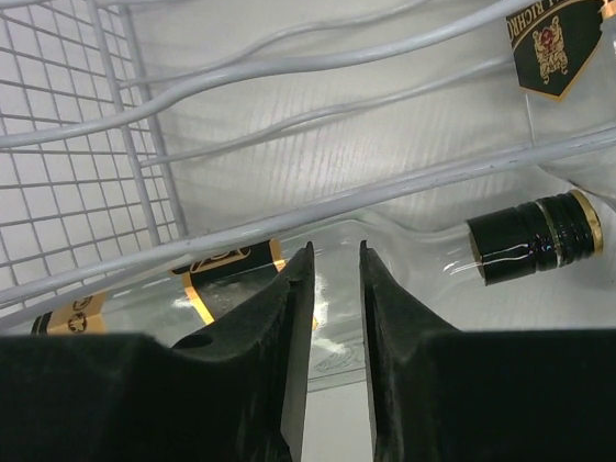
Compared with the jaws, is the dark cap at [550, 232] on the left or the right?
The dark cap at [550, 232]? right.
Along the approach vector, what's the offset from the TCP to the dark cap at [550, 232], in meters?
Estimated 0.018 meters.
